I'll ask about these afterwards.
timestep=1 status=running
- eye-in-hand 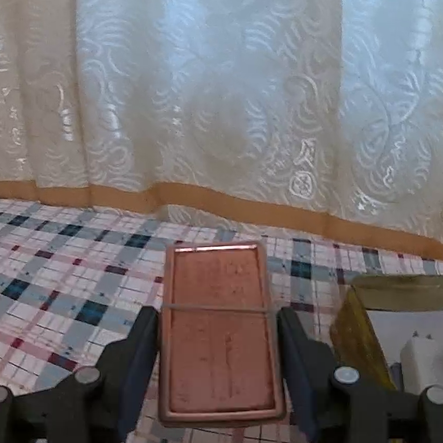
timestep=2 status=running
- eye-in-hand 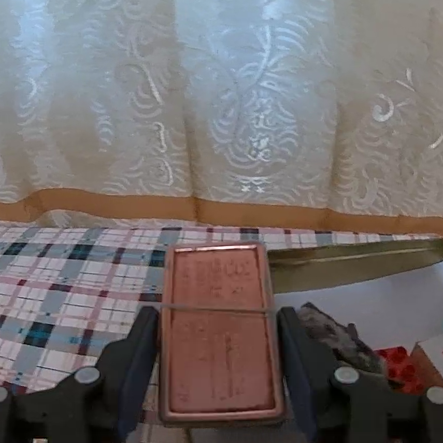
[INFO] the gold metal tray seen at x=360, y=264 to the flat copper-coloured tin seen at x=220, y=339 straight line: 20 centimeters
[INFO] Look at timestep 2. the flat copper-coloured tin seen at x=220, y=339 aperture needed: 4 centimeters
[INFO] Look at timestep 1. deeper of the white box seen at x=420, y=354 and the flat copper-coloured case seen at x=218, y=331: the white box
